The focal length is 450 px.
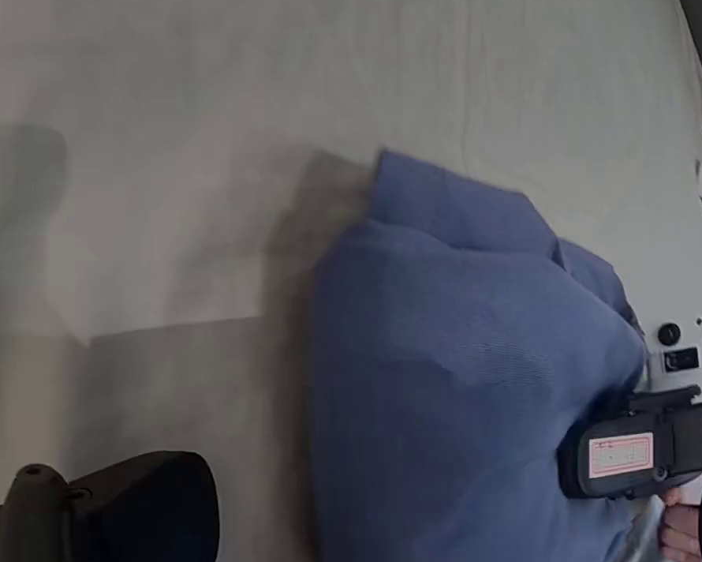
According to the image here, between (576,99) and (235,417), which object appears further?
(576,99)

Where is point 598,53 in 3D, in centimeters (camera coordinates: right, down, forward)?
(21.1, -20.2, 31.8)

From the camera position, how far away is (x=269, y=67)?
131mm

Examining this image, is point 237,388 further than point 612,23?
No

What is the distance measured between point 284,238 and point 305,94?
4.8cm

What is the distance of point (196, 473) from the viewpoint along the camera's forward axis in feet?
0.293

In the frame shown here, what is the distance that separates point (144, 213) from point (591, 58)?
1.183 feet

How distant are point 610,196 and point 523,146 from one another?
0.402 ft

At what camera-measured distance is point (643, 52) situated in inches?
17.08

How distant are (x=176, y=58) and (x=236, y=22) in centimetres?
2.5

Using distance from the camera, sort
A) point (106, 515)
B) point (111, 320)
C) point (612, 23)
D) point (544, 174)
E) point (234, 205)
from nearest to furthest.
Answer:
point (106, 515), point (111, 320), point (234, 205), point (544, 174), point (612, 23)

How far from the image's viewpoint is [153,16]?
109 millimetres

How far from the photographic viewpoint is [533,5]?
0.811ft

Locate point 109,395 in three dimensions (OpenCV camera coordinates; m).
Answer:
(-0.060, 0.028, 0.099)

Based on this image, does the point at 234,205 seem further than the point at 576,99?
No

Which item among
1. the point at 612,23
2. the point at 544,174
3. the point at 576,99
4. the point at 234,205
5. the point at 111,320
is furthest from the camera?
the point at 612,23

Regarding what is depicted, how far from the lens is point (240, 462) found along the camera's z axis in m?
0.117

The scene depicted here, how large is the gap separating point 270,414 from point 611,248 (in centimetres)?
26.4

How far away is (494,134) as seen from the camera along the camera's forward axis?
201 mm

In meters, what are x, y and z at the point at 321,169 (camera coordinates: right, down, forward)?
(-0.010, -0.035, 0.141)

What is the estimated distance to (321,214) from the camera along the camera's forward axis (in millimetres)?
140

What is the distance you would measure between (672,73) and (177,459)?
0.817m

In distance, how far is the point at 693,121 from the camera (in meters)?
0.625
